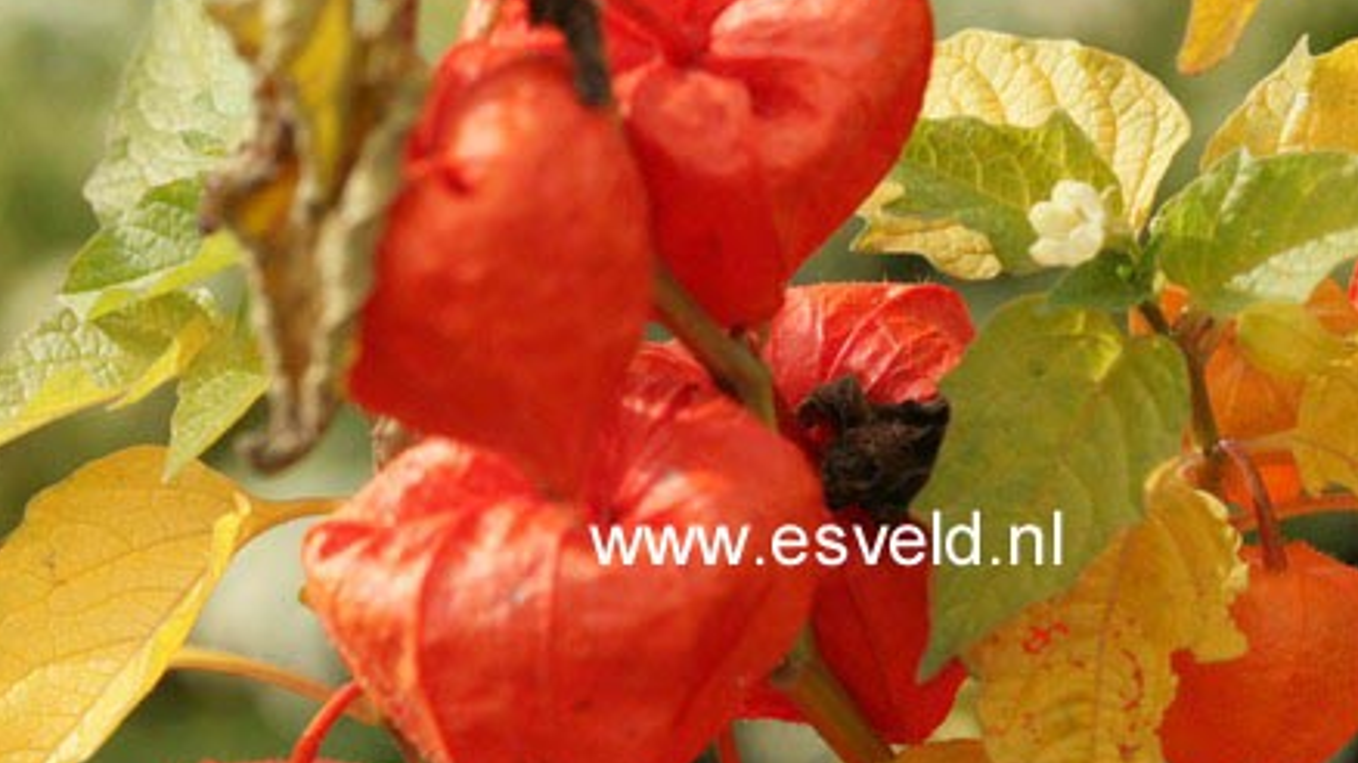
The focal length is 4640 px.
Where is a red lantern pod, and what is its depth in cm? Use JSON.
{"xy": [575, 606], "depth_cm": 44.0}
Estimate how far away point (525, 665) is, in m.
0.44
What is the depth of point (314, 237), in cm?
42.7
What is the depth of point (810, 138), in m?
0.46
